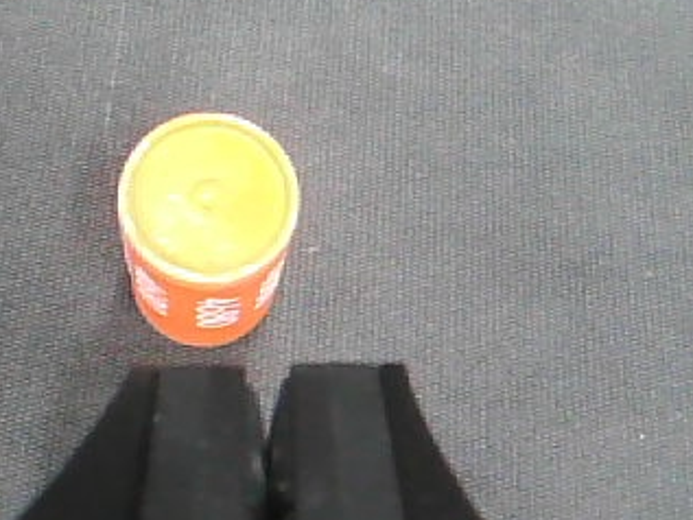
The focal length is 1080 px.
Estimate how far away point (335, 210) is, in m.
0.348
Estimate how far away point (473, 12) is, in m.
0.380
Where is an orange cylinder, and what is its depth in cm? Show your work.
Location: (208, 188)
Edges: (121, 230), (291, 230)
Span in the image = 291 - 121 = 170 px
True span ≈ 4.2 cm
Depth = focal length × true span / span in the image = 1080 × 4.2 / 170 = 26.7 cm
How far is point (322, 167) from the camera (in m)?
0.354
